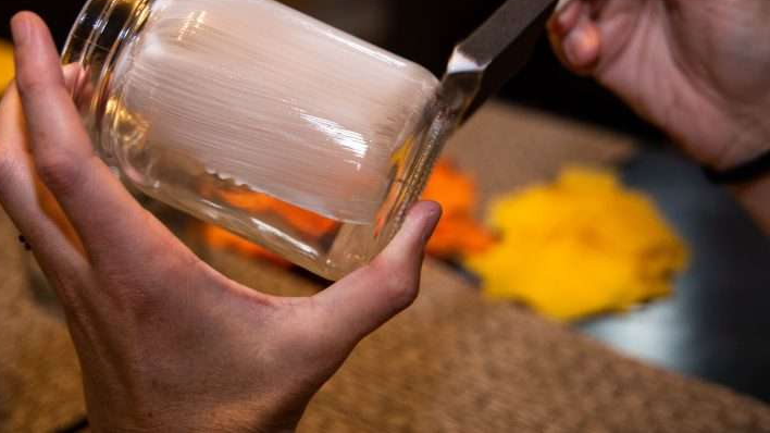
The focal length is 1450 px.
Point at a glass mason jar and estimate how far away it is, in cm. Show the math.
Position in the image: (255, 114)
Opposite edges: (72, 29), (418, 193)
Size in pixels = sqrt((418 - 72)^2 + (193 - 29)^2) = 383 px
Physical size ≈ 12.0 cm
Distance = focal length * physical size / size in pixels = 1450 * 12.0 / 383 = 45.4 cm
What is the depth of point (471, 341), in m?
0.59
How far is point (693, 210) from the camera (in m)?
0.70
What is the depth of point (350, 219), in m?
0.45
